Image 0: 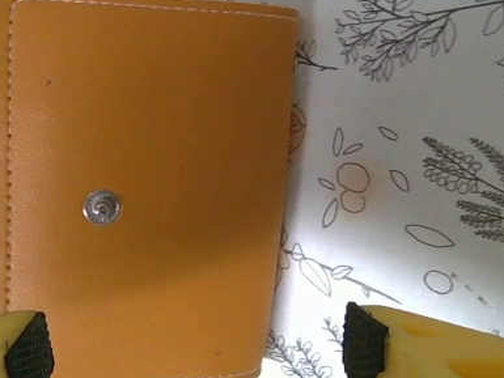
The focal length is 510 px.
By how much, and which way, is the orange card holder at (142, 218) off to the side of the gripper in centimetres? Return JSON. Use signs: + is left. {"left_cm": 1.3}
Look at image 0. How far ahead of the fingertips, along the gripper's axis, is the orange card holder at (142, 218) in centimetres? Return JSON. {"result_cm": 3.9}
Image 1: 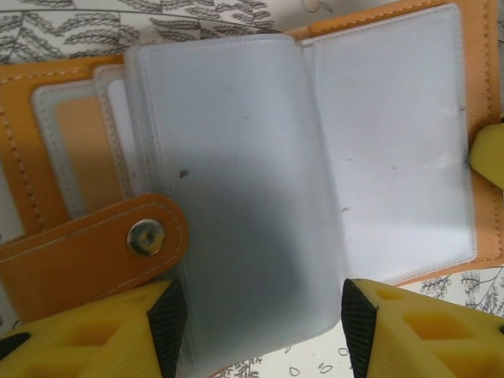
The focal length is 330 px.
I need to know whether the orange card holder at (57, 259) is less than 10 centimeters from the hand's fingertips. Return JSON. {"result": true}
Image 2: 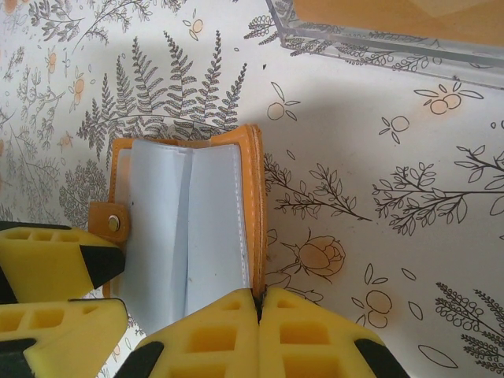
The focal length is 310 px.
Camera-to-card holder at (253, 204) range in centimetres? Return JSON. {"result_cm": 9.6}
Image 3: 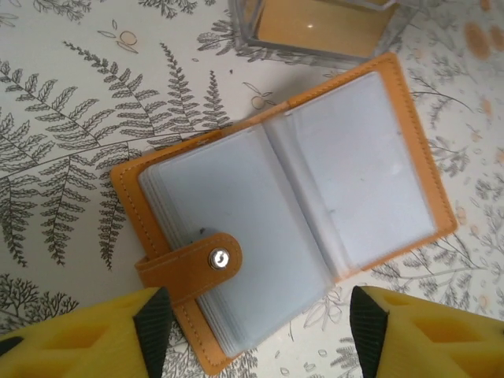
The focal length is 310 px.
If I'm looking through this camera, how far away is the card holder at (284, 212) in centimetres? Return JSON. {"result_cm": 15.8}
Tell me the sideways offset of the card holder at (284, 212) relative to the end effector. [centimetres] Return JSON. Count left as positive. {"left_cm": -1.3}
